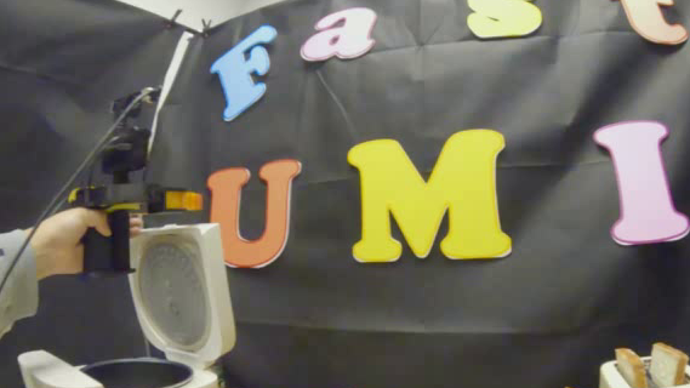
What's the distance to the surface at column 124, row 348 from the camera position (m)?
0.969 m

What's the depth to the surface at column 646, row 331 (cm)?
54.8 cm

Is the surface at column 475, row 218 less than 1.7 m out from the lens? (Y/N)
Y

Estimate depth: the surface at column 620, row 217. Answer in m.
0.635 m

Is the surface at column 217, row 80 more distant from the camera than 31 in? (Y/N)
Y

